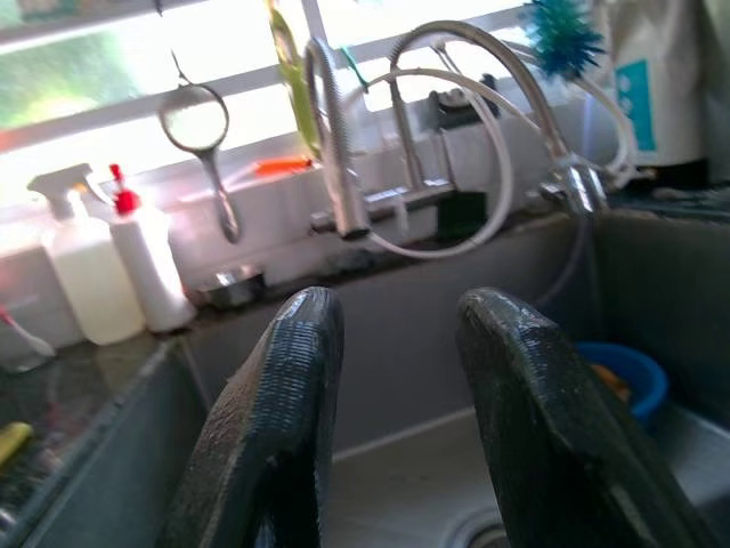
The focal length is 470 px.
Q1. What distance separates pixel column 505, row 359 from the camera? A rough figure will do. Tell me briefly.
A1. 72 mm, roughly.

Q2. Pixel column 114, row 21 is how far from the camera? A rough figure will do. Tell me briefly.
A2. Maybe 522 mm.

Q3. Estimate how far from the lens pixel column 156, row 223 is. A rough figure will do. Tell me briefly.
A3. Roughly 516 mm from the viewpoint.

